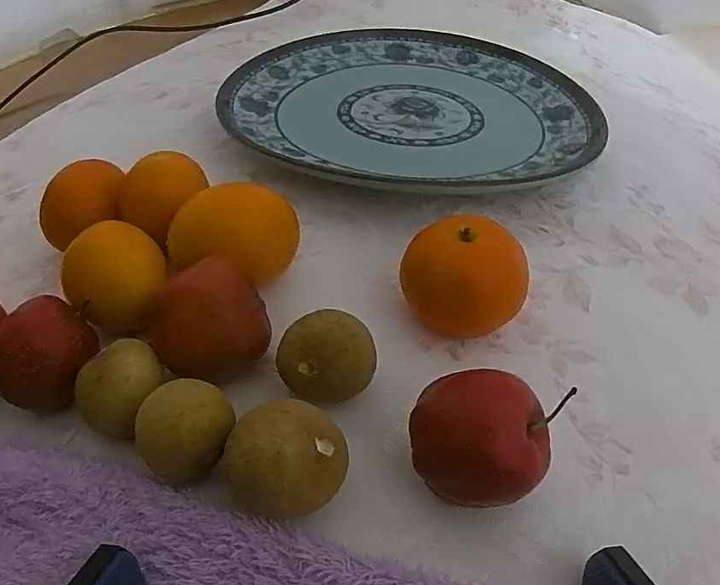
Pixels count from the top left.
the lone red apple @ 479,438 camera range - 100 millimetres
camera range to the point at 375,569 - 100 millimetres
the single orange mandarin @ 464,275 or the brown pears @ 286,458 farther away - the single orange mandarin
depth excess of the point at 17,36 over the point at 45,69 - 61 millimetres
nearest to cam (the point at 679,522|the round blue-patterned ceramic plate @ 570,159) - the point at 679,522
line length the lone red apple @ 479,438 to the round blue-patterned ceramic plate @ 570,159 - 146 millimetres
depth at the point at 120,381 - 118 millimetres
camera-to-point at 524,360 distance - 145 millimetres
